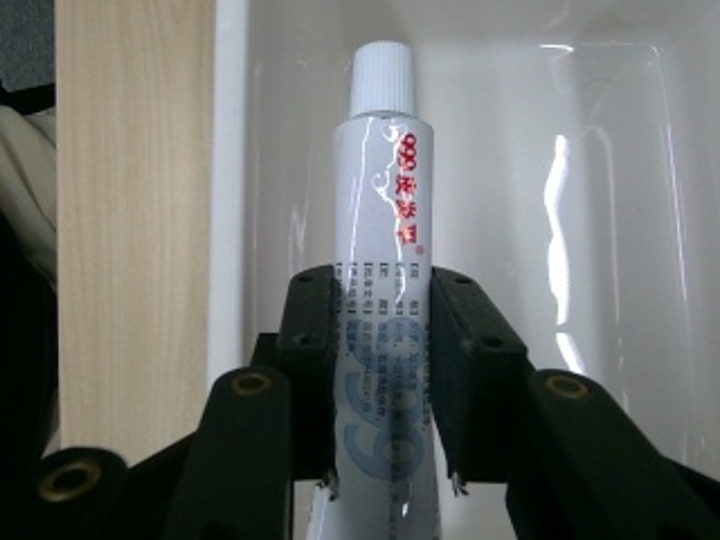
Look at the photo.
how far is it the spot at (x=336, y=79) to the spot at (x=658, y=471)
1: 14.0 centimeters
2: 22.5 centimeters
2

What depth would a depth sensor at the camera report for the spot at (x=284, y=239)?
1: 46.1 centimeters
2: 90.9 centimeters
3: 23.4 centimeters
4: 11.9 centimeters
3

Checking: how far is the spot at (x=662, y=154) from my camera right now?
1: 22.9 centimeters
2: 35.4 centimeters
1

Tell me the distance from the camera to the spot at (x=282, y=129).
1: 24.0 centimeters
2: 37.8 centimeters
1

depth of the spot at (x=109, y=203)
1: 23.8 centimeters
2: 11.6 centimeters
1

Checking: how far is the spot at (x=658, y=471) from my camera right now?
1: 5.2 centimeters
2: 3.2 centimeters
1

